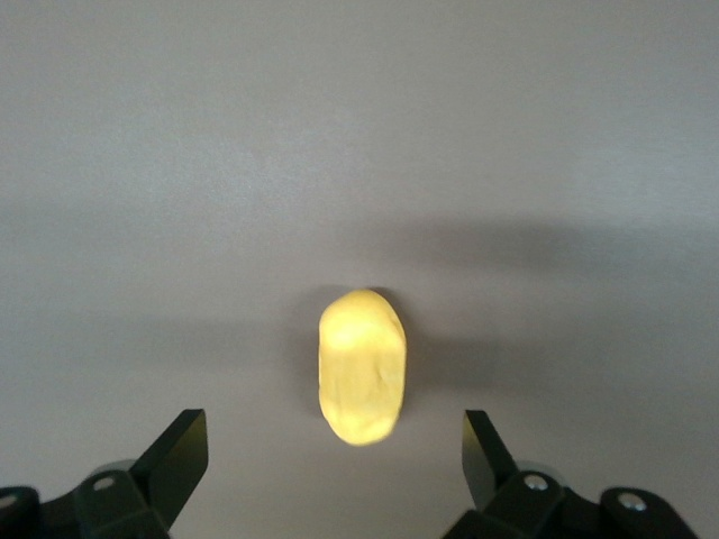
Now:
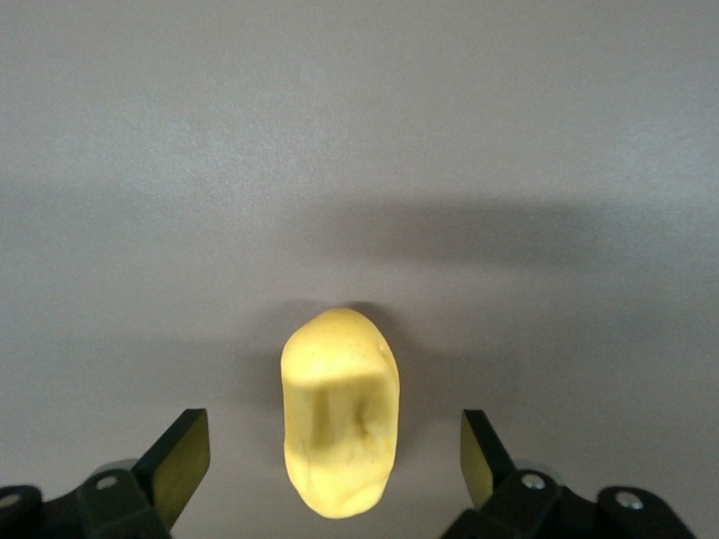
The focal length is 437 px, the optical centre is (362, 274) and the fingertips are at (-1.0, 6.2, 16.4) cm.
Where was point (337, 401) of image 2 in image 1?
[362, 354]
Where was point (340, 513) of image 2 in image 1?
[361, 439]
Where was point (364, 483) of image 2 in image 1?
[379, 415]
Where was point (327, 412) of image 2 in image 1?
[353, 363]
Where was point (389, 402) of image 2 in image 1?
[400, 358]
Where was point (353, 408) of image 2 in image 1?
[372, 362]
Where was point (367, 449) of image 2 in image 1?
[381, 390]
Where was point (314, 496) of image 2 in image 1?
[342, 425]
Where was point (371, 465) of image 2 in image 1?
[384, 402]
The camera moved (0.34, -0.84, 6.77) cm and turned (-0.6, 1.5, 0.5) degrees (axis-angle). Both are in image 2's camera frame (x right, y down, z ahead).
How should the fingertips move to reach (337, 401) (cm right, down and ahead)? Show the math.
In image 1: (362, 354)
Lens distortion: small
Corrected for the turn = (362, 354) rotated by (0.6, -1.5, -0.5) degrees = (351, 349)
Shift in y = 349 - 401 = -52 px
Pixels from centre = 349 - 274 = 75 px
Depth = (focal length · move down - pixels from centre · move ahead) / shift = (437 · (-0.84) - 75 · 6.77) / (-52) = (-367.08 - 507.75) / (-52) = -874.83 / (-52) = 16.8 cm
Right of the camera = (x - centre x) · depth / focal length = (337 - 362) · 16.8 / 437 = -1.0 cm
Down from the camera = (y - centre y) · depth / focal length = (401 - 274) · 16.8 / 437 = 4.9 cm
Offset = (right, down, depth) - fingertips = (-1.0, 4.9, 16.8) - (-1.0, 6.2, 16.4) = (0.0, -1.3, 0.4) cm
Between the fingers? maybe
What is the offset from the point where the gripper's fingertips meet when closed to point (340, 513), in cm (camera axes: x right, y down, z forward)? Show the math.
In image 1: (361, 439)
Lens distortion: small
Corrected for the turn = (361, 439) rotated by (0.6, -1.5, -0.5) degrees = (351, 434)
Shift in y = 434 - 513 = -79 px
Pixels from centre = 434 - 274 = 160 px
Depth = (focal length · move down - pixels from centre · move ahead) / shift = (437 · (-0.84) - 160 · 6.77) / (-79) = (-367.08 - 1083.2) / (-79) = -1450.28 / (-79) = 18.4 cm
Right of the camera = (x - centre x) · depth / focal length = (340 - 362) · 18.4 / 437 = -0.9 cm
Down from the camera = (y - centre y) · depth / focal length = (513 - 274) · 18.4 / 437 = 10.1 cm
Offset = (right, down, depth) - fingertips = (-0.9, 10.1, 18.4) - (-1.0, 6.2, 16.4) = (0.1, 3.9, 2.0) cm
Between the fingers? no
